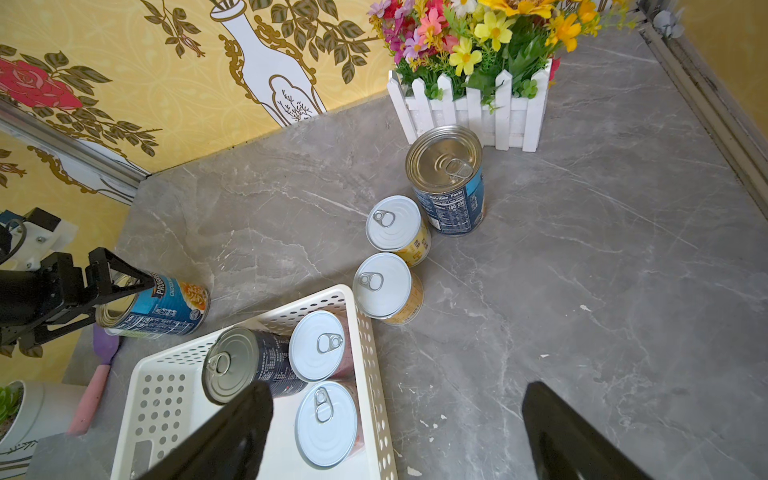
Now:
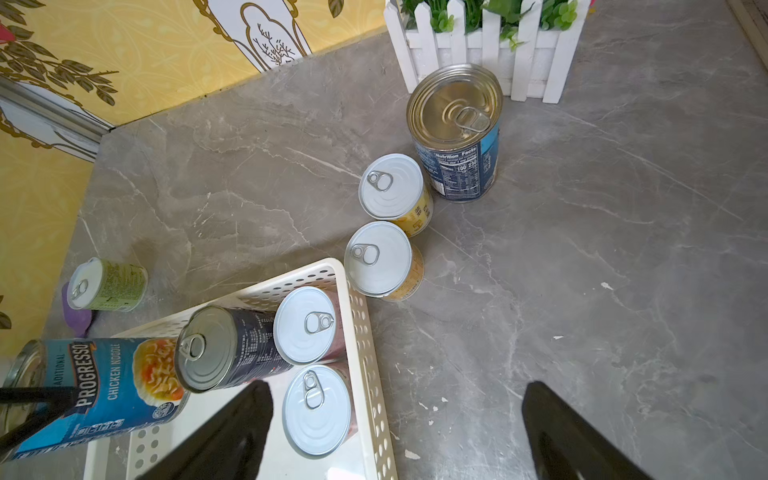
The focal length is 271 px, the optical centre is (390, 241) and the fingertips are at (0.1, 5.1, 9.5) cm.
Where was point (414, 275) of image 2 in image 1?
[414, 300]
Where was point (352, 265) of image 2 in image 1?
[360, 291]
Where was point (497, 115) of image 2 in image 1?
[478, 165]
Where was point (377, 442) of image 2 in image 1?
[381, 456]
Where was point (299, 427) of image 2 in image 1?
[309, 440]
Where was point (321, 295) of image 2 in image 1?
[332, 318]
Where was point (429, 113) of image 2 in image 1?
[424, 163]
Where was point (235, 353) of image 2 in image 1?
[256, 369]
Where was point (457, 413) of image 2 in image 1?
[455, 430]
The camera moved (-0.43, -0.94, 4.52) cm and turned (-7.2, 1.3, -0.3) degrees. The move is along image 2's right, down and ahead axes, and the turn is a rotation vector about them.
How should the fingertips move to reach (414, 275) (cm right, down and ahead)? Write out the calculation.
Same point in image 1: (414, 300)
Lens distortion: small, but non-square pixels can throw off triangulation
Estimated depth ≈ 29.2 cm
Right of the camera ≈ 2.6 cm
Down from the camera ≈ 3.5 cm
Offset = (right, down, depth) - fingertips = (2.6, 3.5, 29.2) - (0.1, 5.1, 9.5) = (2.5, -1.6, 19.7) cm
Between the fingers? no
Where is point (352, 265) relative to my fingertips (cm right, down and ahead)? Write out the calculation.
Same point in image 1: (360, 291)
Lens distortion: small
Corrected for the turn = (360, 291) rotated by (7.2, -1.3, 0.3) degrees = (354, 256)
Parallax in y = 256 - 265 = -9 px, too small to triangulate
Estimated depth ≈ 29.0 cm
Right of the camera ≈ -4.1 cm
Down from the camera ≈ 2.4 cm
Offset = (right, down, depth) - fingertips = (-4.1, 2.4, 29.0) - (0.1, 5.1, 9.5) = (-4.2, -2.7, 19.5) cm
Between the fingers? no
